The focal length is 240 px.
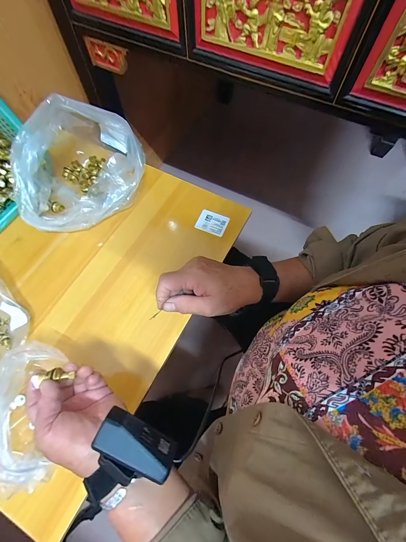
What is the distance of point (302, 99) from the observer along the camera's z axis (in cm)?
44.6

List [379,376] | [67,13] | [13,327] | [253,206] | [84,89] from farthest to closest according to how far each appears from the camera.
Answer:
[253,206]
[84,89]
[67,13]
[13,327]
[379,376]

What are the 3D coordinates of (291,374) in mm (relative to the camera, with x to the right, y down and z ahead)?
(78, 92, 209)

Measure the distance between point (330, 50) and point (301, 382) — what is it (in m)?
0.464

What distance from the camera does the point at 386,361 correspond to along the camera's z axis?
16.7cm

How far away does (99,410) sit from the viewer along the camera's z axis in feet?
0.855

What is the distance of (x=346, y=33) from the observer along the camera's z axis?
0.346 metres

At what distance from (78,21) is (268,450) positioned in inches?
31.27

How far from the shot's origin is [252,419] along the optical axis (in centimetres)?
21.3

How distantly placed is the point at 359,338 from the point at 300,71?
44.5cm

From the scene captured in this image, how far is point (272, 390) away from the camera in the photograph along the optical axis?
217 mm

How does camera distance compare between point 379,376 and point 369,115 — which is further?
point 369,115

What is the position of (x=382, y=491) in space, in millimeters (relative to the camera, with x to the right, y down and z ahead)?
(87, 107, 112)

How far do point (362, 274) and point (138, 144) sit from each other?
0.432m

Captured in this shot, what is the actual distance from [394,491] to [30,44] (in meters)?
0.884

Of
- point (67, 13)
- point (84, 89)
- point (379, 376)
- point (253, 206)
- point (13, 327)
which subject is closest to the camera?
point (379, 376)

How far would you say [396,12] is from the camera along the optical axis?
0.313 metres

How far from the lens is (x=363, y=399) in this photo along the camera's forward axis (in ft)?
0.535

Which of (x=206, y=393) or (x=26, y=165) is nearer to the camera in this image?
(x=26, y=165)

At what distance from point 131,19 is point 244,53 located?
231 mm

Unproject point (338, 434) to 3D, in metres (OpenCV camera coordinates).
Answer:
(0.090, 0.109, 0.157)

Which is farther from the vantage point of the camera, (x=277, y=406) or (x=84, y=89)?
(x=84, y=89)

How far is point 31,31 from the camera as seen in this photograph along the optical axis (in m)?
0.554
